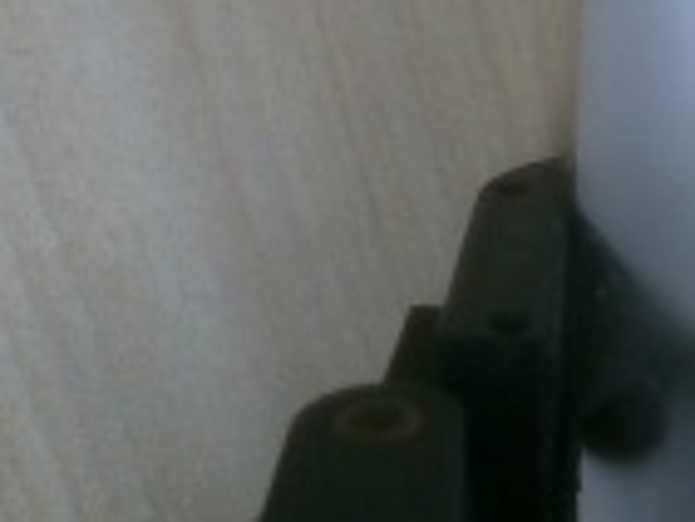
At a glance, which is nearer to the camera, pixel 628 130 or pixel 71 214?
pixel 628 130

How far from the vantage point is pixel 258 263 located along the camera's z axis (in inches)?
5.16

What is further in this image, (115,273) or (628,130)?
(115,273)

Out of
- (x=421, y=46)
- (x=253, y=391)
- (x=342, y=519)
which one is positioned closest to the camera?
(x=342, y=519)

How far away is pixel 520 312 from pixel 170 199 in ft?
0.211

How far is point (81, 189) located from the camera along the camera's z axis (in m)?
0.131

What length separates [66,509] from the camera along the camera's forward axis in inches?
5.87

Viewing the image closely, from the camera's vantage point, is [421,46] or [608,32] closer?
[608,32]

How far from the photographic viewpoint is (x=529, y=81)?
0.118m

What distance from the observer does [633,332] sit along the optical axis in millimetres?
87

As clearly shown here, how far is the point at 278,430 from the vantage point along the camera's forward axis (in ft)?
0.463

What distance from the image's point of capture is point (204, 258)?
13.2cm

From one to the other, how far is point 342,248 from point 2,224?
1.52 inches

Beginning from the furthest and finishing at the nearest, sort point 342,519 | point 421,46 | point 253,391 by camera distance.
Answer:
point 253,391 > point 421,46 > point 342,519

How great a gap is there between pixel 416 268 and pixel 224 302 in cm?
2.3

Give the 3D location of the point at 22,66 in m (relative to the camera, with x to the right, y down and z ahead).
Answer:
(-0.034, -0.022, 0.128)

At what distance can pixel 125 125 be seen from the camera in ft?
0.419

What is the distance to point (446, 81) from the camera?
11.9cm

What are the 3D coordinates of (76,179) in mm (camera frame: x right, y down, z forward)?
(-29, -10, 131)

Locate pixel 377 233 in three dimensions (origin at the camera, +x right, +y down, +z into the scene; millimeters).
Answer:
(4, -3, 128)

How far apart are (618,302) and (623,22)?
0.023m

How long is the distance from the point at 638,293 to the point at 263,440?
68mm
